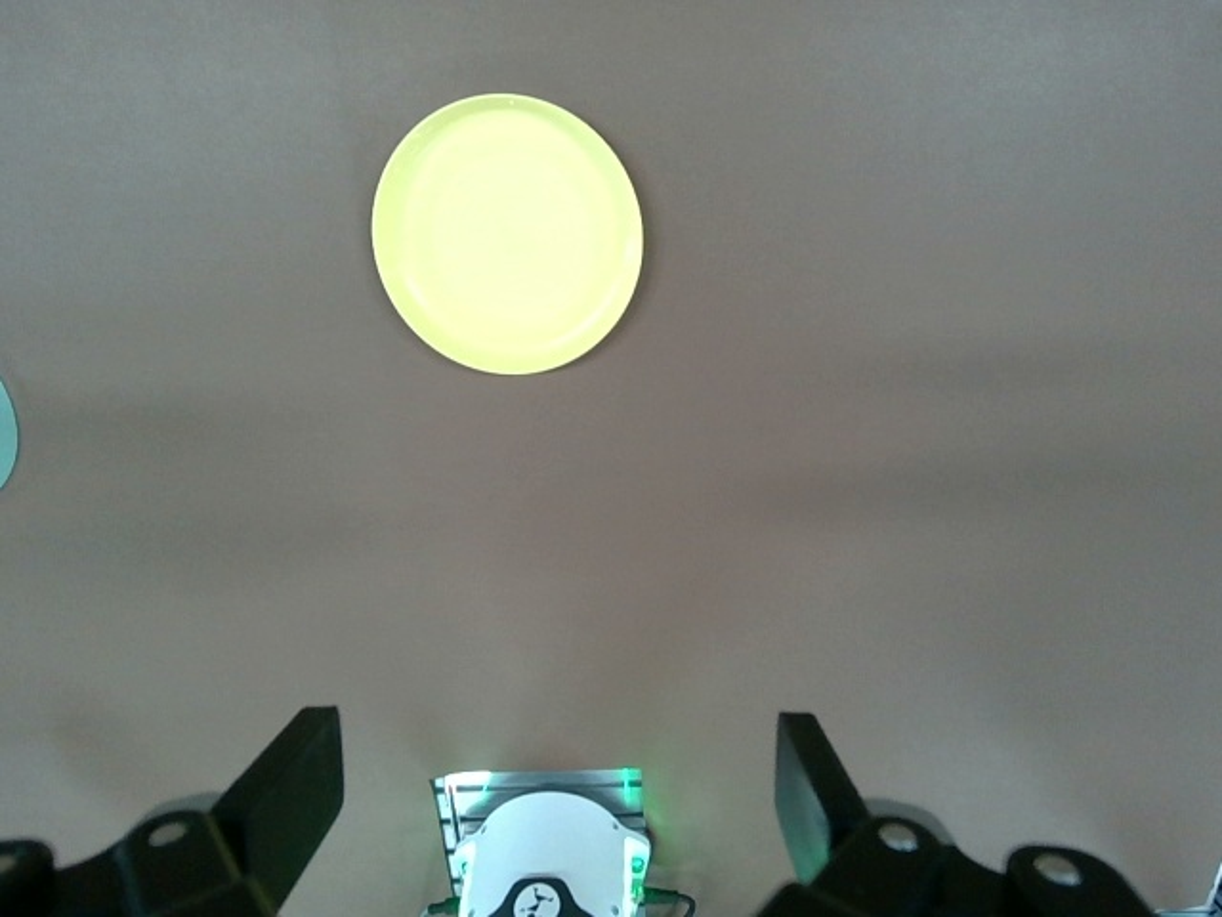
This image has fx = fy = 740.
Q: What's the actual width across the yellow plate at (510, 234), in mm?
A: about 189 mm
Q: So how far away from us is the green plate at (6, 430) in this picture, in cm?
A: about 56.6 cm
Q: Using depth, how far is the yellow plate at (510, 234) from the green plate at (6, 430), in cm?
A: about 42.3 cm
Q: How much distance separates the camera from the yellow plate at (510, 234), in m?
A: about 0.516 m
